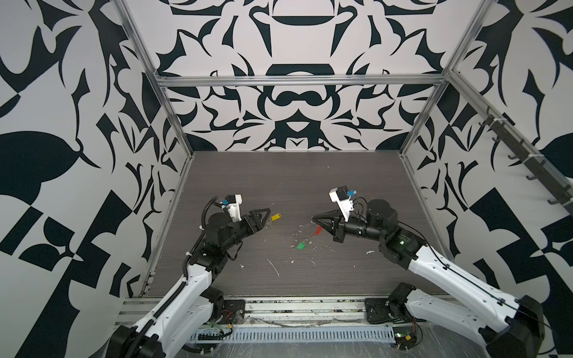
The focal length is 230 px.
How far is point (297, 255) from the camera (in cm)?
87.7
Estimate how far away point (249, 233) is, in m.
0.717
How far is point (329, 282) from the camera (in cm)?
81.9
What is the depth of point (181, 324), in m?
0.534
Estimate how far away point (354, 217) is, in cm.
63.1
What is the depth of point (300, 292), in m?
0.799
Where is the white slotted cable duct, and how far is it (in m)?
(344, 334), 0.714 m
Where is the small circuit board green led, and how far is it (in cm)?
(406, 337), 71.1 cm
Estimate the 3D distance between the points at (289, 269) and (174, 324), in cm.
44.7
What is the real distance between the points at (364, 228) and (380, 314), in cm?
35.1
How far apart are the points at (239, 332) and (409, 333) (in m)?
0.539
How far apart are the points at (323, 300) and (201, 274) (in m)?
0.449
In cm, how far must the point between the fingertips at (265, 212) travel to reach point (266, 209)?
4.0
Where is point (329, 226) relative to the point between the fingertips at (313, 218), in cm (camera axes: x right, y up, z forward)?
4.8, -2.3, -1.2
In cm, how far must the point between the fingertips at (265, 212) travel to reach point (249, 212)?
8.9
